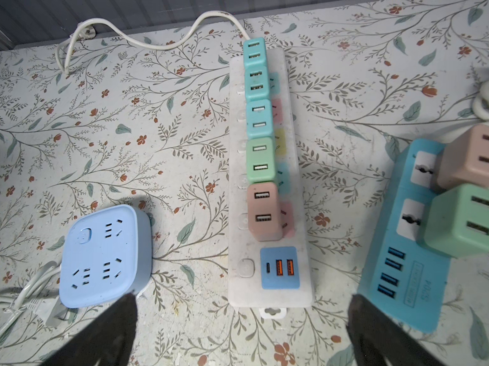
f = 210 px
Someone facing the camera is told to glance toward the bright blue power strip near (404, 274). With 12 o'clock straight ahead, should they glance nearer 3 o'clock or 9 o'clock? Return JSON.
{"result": "9 o'clock"}
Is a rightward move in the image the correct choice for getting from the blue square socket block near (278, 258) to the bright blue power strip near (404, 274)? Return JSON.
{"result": "yes"}
